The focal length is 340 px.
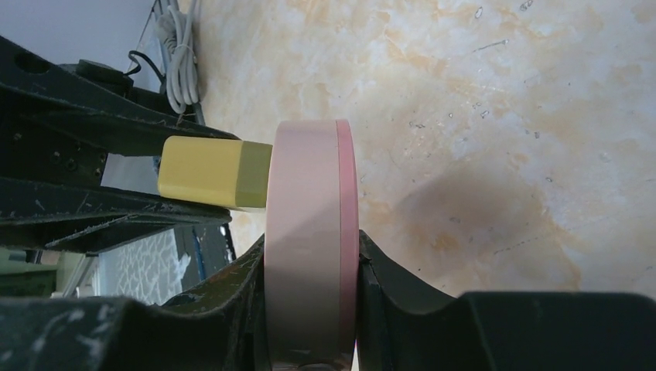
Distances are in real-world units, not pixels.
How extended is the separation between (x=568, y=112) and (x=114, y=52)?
78.4 centimetres

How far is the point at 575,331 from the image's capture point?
33 millimetres

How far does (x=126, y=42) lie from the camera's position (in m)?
0.660

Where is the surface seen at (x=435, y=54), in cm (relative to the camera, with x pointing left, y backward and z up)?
(-6.5, -20.0, 8.0)

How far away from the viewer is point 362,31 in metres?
0.245

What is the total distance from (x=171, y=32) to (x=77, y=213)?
16.54 inches

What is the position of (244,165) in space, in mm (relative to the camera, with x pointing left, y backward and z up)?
(33, -131, 9)

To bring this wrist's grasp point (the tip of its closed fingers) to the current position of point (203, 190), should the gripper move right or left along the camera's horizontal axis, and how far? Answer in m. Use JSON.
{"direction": "left", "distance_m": 0.045}

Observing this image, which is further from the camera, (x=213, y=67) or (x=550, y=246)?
(x=213, y=67)

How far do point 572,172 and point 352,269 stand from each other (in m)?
0.118

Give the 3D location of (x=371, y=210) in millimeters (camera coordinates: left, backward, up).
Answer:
(-29, -225, -15)

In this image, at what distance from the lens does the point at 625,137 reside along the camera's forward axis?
136mm

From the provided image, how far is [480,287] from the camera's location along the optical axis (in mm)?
171

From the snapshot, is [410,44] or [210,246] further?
[210,246]

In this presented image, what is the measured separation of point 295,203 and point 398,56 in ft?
0.529

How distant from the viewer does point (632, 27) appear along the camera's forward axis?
0.451 feet

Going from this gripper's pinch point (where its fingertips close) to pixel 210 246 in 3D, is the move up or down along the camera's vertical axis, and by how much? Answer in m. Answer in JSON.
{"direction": "down", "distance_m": 0.047}

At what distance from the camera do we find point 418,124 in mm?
205

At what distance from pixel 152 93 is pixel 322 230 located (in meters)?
0.421

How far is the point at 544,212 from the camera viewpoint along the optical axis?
154 millimetres

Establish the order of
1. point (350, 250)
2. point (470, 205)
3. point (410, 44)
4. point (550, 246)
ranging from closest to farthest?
point (350, 250) < point (550, 246) < point (470, 205) < point (410, 44)

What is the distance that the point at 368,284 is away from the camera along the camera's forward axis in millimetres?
85

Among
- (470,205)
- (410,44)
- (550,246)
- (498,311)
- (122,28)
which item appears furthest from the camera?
(122,28)

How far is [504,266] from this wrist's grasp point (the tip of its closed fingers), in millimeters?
94

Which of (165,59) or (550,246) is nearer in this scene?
(550,246)

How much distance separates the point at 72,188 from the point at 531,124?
0.198 meters

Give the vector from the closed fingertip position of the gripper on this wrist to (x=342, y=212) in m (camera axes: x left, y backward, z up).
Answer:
(-0.008, 0.051, 0.013)
